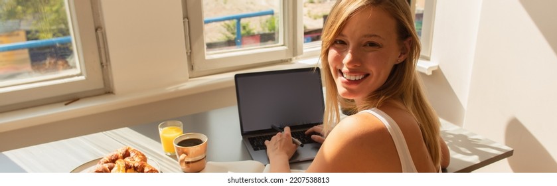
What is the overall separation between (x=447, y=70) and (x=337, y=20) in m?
1.36

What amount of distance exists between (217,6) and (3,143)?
3.27 feet

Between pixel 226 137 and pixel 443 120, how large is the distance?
2.44ft

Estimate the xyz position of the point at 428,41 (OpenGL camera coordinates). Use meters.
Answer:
(0.75, 0.26, -2.14)

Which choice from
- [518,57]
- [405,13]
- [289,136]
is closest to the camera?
[405,13]

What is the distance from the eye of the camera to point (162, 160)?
1172mm

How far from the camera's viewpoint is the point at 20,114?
155 centimetres

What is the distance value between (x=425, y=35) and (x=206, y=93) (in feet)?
3.70

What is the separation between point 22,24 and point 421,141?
4.76 feet

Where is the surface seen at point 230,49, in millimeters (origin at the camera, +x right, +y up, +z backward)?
(-232, 208, -2057)

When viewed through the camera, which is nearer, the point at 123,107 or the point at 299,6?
the point at 123,107

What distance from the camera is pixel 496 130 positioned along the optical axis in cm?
179

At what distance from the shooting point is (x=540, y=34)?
1.53 meters

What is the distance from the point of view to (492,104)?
1.79 m

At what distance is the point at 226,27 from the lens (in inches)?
79.1

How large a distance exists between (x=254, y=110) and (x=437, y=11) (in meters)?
1.18

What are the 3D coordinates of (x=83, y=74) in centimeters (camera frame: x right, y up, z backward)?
(-77, 7, -170)

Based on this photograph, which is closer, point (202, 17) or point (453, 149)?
point (453, 149)

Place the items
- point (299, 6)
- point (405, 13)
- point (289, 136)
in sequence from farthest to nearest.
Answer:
point (299, 6) > point (289, 136) > point (405, 13)

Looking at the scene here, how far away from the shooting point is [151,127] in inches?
54.4

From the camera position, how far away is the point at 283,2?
2109 millimetres

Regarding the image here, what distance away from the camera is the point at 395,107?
2.86ft
